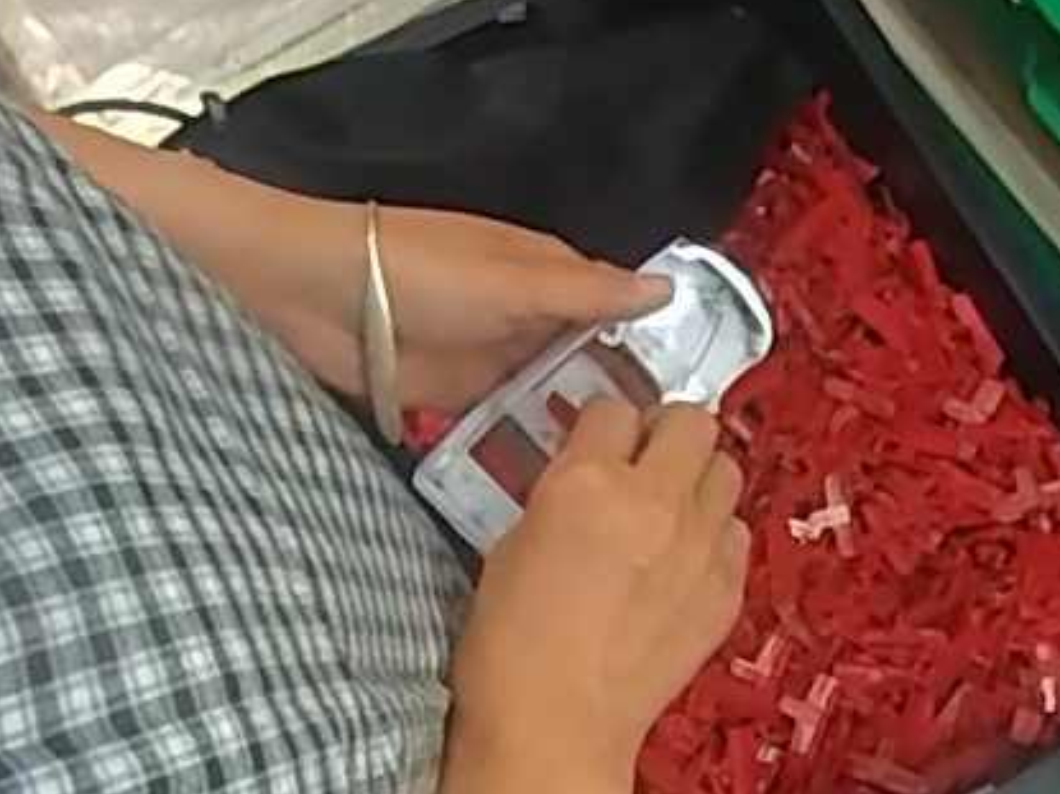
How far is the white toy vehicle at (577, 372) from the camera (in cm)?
51.9
